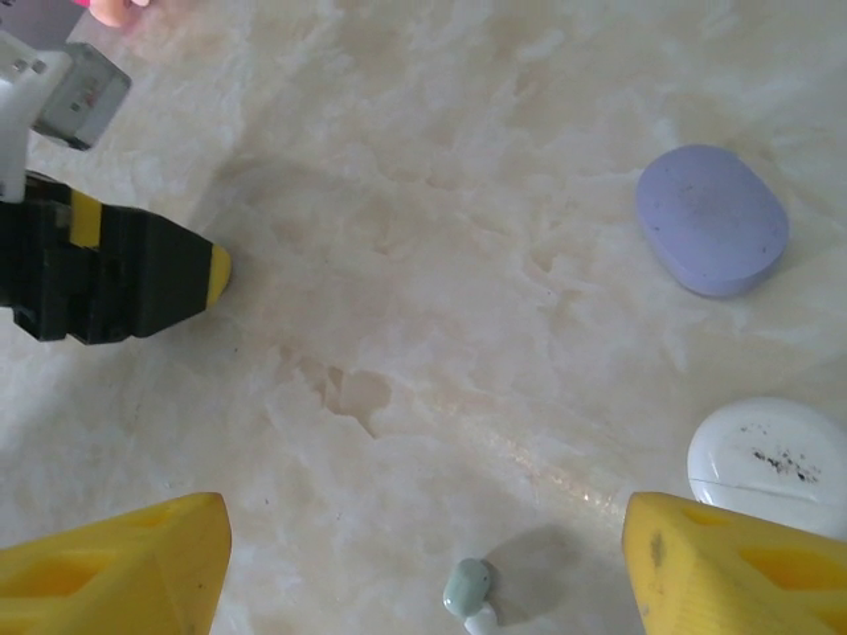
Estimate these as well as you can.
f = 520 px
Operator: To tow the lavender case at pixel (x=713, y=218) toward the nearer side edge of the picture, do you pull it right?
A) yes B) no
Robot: A
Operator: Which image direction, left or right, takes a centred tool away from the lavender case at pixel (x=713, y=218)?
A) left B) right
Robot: A
